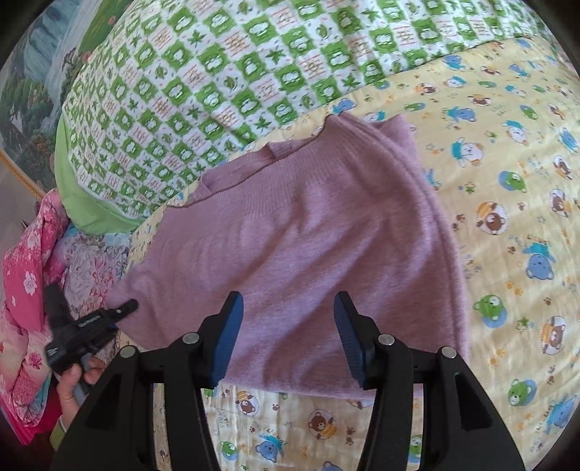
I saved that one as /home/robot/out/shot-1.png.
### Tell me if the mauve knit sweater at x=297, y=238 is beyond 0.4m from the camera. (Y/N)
N

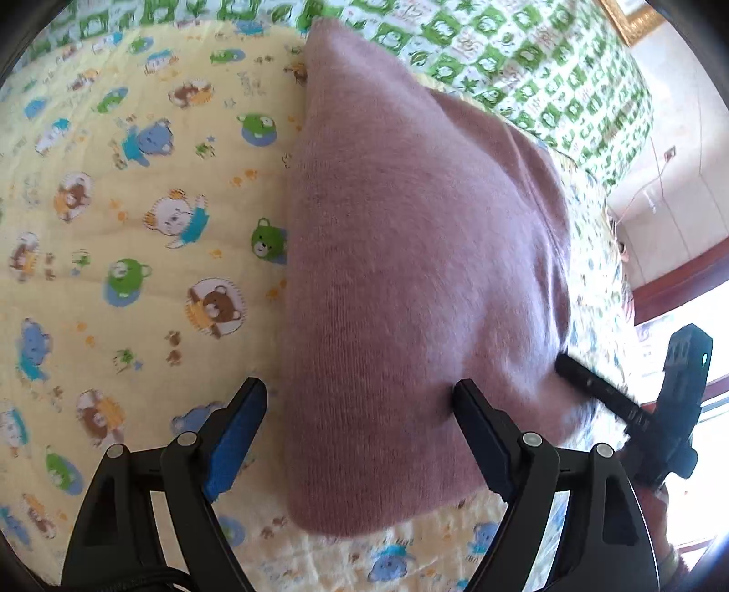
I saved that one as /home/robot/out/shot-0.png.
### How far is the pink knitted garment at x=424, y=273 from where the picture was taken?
about 0.111m

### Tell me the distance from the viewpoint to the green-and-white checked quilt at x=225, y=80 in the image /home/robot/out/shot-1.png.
about 0.270m

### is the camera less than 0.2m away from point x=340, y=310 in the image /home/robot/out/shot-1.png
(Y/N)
Y

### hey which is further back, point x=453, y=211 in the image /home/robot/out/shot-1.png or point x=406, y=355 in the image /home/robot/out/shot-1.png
point x=453, y=211 in the image /home/robot/out/shot-1.png

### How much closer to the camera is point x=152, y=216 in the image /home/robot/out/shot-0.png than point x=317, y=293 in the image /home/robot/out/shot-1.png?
0.065m

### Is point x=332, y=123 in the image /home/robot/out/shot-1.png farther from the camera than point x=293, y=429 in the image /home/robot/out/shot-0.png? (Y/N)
Y

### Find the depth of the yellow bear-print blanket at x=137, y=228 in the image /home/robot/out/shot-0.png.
about 0.105m

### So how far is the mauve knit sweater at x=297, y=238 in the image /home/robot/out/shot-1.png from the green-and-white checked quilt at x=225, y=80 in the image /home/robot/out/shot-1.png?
about 0.271m

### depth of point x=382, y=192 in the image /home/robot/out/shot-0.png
about 0.112m

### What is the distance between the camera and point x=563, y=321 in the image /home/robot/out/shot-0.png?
about 0.178m

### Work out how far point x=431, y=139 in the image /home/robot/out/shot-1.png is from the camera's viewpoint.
about 0.179m

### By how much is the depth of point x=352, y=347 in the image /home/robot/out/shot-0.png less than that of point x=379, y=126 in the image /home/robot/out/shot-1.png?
0.102m

